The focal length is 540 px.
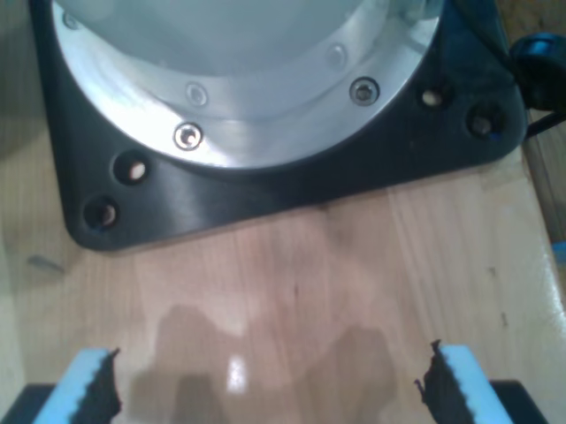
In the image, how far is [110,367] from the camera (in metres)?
0.125

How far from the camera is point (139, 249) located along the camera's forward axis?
6.88 inches

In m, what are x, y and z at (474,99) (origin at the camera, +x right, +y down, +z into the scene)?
(0.058, -0.036, 0.167)

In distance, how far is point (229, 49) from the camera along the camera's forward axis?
0.096 meters

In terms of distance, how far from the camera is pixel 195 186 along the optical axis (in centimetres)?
16.8

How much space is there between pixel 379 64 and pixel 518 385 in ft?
0.265

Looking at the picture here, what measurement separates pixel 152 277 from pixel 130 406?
0.040 meters

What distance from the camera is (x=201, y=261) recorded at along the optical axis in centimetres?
17.2

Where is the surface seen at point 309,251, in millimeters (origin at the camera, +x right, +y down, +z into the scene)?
(8, 11, 169)

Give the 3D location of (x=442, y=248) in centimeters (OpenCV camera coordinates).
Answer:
(4.9, 1.0, 16.7)

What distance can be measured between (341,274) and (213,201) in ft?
0.151

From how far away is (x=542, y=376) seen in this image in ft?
0.528

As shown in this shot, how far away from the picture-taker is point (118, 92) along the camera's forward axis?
0.163 meters

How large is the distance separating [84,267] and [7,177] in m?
0.041

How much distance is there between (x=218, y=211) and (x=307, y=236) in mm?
29

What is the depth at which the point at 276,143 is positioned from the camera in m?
0.154

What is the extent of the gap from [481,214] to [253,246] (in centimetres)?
7.1

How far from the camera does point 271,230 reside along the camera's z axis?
171 millimetres
